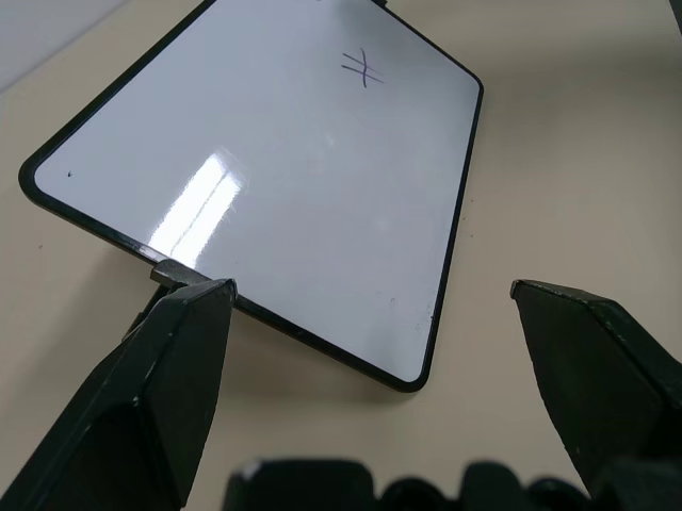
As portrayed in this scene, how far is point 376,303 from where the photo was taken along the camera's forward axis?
21.3cm

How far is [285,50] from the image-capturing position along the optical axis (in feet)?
0.841

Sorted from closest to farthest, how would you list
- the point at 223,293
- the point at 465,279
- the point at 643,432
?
1. the point at 643,432
2. the point at 223,293
3. the point at 465,279

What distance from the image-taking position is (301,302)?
0.193 metres

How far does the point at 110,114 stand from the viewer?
0.589 feet

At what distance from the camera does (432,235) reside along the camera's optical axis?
9.89 inches

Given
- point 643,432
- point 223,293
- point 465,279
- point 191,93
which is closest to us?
point 643,432

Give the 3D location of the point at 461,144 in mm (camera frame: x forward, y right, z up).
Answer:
(305, 88, 83)

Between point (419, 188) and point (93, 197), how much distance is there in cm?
17.9

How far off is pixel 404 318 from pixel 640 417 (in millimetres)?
156

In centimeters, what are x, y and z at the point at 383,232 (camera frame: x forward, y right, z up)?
(23.5, 2.3, 1.4)

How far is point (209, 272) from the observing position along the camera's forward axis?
0.576ft

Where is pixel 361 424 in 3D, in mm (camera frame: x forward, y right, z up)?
(201, 10, -80)

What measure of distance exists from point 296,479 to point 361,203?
0.195m

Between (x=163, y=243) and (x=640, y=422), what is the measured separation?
162mm

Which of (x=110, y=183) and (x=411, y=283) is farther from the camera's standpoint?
(x=411, y=283)

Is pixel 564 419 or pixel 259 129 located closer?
pixel 564 419

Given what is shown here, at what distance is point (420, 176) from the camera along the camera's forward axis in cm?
26.9

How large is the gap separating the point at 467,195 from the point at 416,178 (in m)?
0.042

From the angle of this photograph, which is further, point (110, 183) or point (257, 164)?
point (257, 164)

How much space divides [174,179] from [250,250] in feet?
0.150

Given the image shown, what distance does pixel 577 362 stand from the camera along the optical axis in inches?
3.02

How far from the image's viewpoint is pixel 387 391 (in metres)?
0.209
